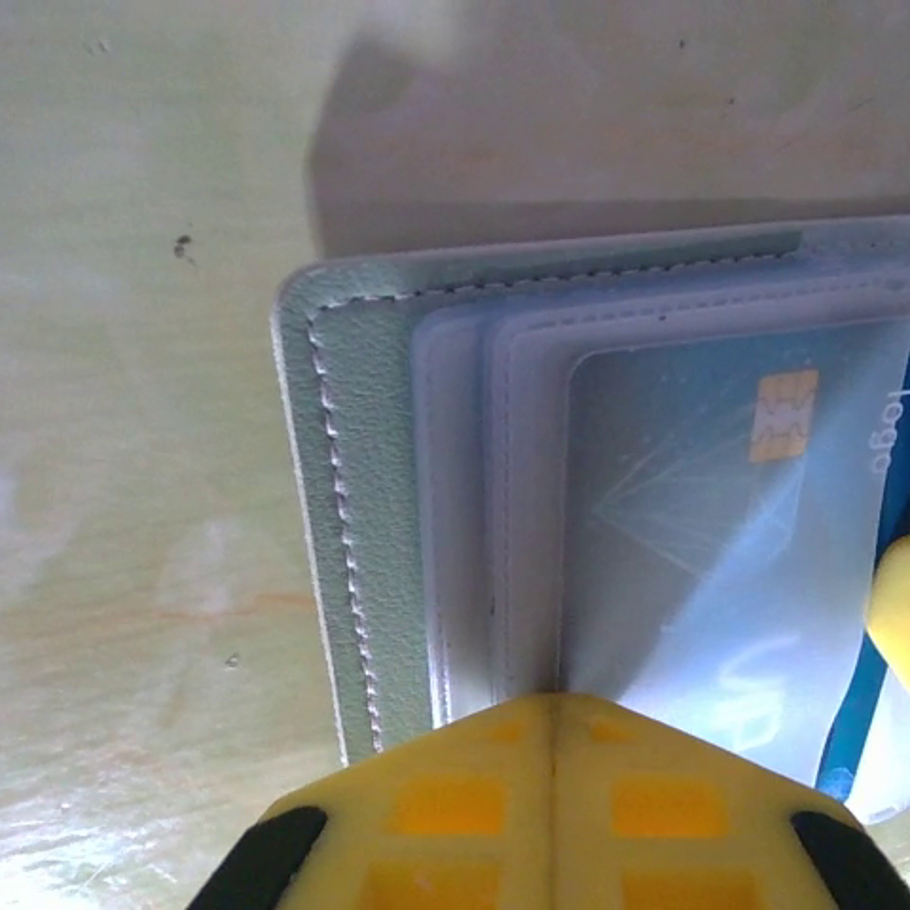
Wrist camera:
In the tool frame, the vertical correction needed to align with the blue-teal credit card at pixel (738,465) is 0.03 metres up.
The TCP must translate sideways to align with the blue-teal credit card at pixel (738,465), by 0.02 metres to the right.
